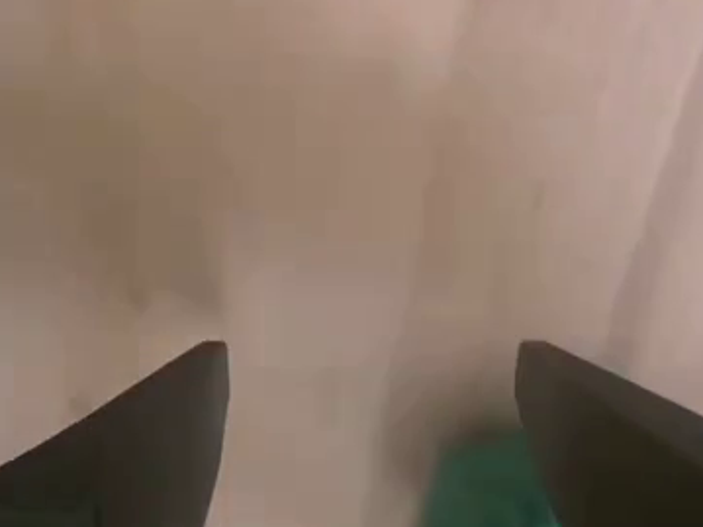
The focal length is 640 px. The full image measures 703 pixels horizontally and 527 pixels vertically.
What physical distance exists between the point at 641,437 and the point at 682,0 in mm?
81

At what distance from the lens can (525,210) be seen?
12.6 cm

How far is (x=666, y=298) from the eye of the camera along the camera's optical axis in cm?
14.2

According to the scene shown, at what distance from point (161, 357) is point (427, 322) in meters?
0.054

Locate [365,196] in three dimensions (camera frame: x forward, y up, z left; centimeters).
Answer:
(11.8, 1.2, -0.2)

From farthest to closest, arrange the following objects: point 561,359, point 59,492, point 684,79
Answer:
point 684,79 > point 561,359 > point 59,492

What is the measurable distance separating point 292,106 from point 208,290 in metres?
0.038

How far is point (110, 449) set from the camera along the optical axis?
2.60 inches

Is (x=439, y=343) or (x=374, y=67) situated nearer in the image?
(x=374, y=67)

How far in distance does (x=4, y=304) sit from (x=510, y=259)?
97 millimetres

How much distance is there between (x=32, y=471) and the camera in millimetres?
61

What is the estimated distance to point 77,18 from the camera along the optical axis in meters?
0.096

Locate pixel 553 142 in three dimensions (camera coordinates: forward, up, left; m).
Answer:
(0.121, 0.023, -0.038)

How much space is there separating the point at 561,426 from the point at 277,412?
63 millimetres

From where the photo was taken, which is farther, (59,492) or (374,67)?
(374,67)

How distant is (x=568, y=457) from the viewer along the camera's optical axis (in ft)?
0.298

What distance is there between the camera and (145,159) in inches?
4.23

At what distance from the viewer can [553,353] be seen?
4.03 inches

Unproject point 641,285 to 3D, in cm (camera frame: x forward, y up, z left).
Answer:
(13.9, -0.5, -6.2)

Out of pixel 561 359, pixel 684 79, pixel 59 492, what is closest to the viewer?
pixel 59 492

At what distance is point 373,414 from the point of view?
0.459ft

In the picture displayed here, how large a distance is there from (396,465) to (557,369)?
64 millimetres

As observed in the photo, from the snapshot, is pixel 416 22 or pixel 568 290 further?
pixel 568 290
